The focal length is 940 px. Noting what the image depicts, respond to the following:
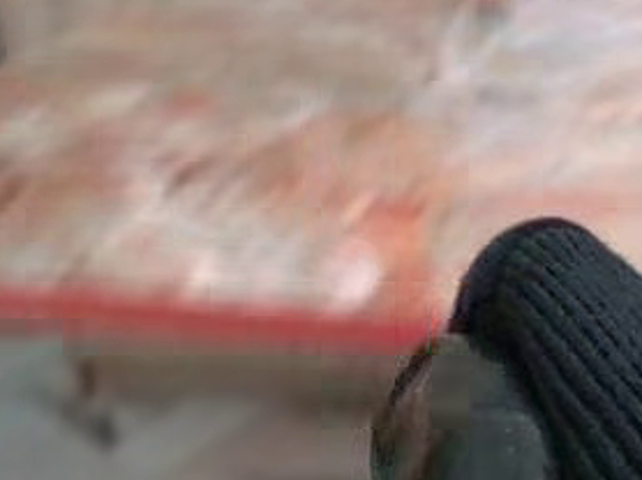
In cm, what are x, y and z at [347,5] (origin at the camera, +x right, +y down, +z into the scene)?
(2.5, -20.2, 84.4)

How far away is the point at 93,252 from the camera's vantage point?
1.258ft

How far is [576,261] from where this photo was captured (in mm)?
86

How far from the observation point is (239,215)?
16.33 inches

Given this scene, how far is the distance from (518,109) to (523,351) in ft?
1.619

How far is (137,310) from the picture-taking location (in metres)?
0.370

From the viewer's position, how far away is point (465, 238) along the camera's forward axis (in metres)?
0.382

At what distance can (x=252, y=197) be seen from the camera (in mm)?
435

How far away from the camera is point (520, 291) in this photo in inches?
3.31

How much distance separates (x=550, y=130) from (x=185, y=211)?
21.3 centimetres

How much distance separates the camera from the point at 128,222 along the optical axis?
411mm

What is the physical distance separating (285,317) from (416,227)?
0.077m

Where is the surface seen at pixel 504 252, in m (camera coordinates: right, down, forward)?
(0.018, 0.001, 0.092)

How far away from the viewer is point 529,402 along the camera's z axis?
0.072 metres

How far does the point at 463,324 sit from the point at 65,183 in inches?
15.29

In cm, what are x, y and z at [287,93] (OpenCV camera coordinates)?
(-1.9, -8.9, 59.8)
